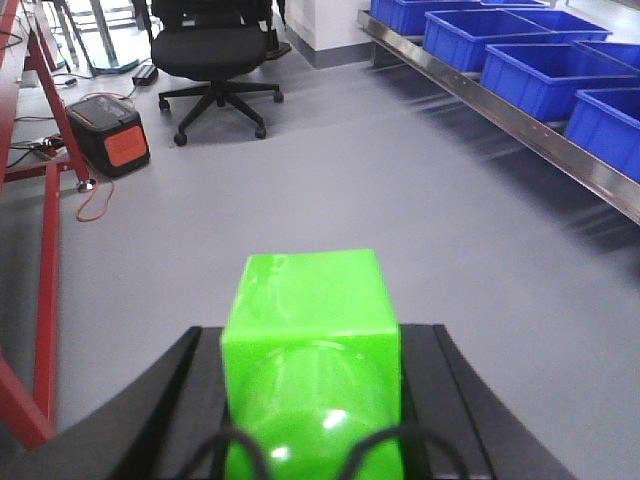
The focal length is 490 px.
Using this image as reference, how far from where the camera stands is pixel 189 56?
203.8 centimetres

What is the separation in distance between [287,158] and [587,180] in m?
1.153

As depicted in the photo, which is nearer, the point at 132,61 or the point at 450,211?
the point at 450,211

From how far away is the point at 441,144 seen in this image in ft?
7.316

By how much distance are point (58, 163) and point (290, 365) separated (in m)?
2.068

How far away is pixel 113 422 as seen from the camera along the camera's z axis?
81mm

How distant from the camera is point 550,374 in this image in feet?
4.471

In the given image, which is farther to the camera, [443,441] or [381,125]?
[381,125]

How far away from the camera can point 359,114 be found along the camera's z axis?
244.0 centimetres

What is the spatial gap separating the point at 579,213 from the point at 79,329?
1.777 meters

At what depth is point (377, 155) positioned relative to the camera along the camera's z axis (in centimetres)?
216.6

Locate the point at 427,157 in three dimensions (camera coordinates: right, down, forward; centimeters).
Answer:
(52.5, -26.7, 215.4)

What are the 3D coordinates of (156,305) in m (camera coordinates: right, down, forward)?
(-0.472, 0.273, 1.556)

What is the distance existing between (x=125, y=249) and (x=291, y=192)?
0.657 m

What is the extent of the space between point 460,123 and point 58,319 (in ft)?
6.134

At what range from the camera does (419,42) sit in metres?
2.273

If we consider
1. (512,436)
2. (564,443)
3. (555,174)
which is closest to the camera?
(512,436)

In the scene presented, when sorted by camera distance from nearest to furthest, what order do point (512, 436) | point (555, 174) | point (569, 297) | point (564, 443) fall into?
point (512, 436)
point (564, 443)
point (569, 297)
point (555, 174)

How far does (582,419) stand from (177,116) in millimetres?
2062

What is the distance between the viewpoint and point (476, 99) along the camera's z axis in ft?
6.252

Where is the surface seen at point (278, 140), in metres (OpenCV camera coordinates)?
(-0.131, -0.360, 2.274)

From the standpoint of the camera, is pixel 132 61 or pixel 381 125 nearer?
pixel 381 125

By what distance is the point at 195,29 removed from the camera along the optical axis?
229.6cm
